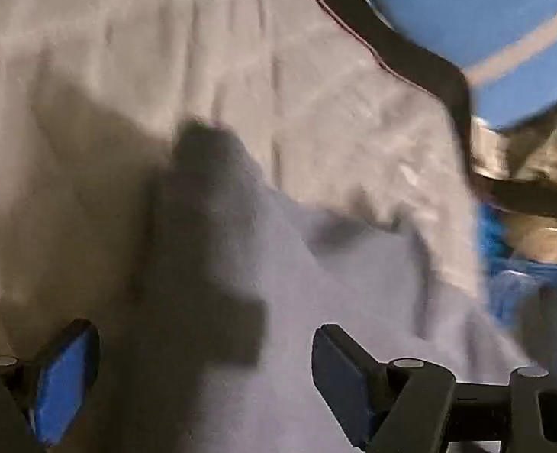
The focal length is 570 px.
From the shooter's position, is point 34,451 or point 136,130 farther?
point 136,130

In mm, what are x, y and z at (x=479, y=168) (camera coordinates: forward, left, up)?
(748, -277, 77)

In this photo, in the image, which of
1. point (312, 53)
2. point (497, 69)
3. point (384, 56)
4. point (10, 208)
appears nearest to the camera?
point (10, 208)

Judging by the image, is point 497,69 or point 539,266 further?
point 539,266

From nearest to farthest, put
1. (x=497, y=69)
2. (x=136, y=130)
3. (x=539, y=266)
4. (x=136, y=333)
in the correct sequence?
(x=136, y=333)
(x=136, y=130)
(x=497, y=69)
(x=539, y=266)

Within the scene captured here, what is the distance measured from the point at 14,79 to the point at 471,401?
0.15m

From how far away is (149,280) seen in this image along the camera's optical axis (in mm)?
180

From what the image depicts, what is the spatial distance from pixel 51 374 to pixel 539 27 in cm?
68.6

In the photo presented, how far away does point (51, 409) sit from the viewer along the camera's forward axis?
0.317 feet

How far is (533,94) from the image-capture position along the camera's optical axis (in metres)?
0.73

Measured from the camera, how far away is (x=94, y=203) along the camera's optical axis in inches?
6.82

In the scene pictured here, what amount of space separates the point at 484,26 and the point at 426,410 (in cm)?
60.4

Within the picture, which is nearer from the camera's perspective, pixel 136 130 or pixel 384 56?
pixel 136 130

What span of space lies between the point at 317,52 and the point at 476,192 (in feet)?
1.45

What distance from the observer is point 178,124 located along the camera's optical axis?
0.716 ft

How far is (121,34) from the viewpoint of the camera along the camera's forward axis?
0.20 metres

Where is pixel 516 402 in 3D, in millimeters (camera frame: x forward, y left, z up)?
(86, -40, -29)

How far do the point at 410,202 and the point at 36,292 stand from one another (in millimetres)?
432

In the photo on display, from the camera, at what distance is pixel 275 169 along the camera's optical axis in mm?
303

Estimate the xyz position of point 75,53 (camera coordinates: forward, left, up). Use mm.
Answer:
(177, 67, 58)

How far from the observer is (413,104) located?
0.57 m

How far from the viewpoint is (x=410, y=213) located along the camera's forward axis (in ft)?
1.71

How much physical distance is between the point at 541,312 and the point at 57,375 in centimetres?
87.8
